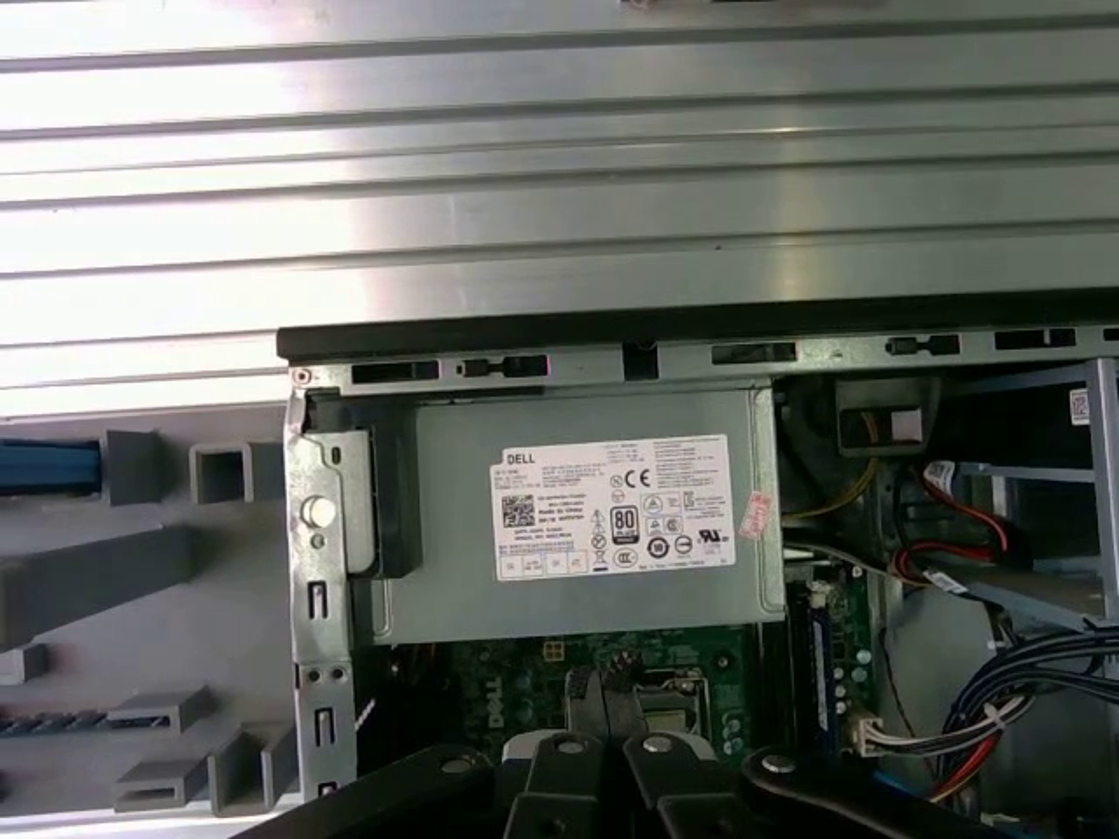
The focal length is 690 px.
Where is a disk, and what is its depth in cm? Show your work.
Pixel: (44, 471)
Edges: (51, 443), (51, 493)
Size in the image = 493 - 443 = 50 px
Real size ≈ 2.2 cm
Distance from the camera = focal length · real size / size in the image = 690 · 2.2 / 50 = 30.4 cm
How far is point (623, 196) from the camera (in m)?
0.386
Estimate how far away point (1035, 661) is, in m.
0.307
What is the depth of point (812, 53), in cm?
39.1
